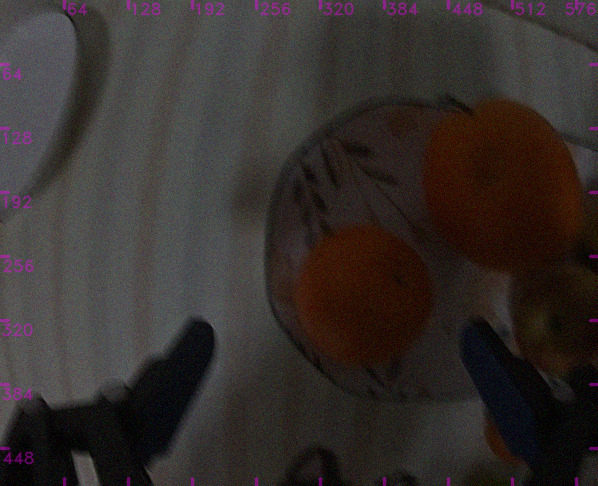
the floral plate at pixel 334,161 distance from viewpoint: 16.6 cm
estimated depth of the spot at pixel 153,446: 6.7 cm
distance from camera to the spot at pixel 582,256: 15.3 cm
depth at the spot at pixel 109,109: 19.0 cm
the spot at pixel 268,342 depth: 19.0 cm
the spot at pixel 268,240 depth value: 15.8 cm
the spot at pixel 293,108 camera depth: 18.4 cm
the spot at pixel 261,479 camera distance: 19.4 cm
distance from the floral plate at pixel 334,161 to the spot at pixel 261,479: 21.3 cm
